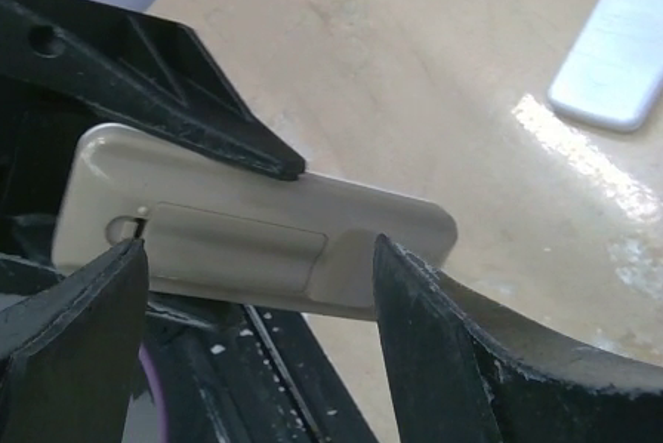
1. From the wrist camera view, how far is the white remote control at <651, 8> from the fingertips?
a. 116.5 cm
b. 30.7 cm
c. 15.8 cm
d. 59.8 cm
b. 30.7 cm
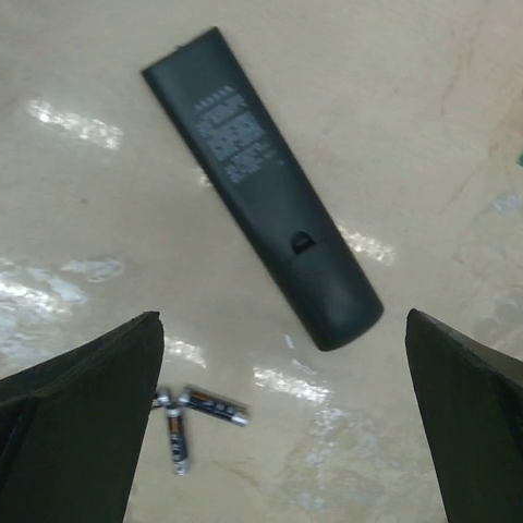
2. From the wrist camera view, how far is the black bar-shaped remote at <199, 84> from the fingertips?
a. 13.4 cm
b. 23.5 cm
a. 13.4 cm
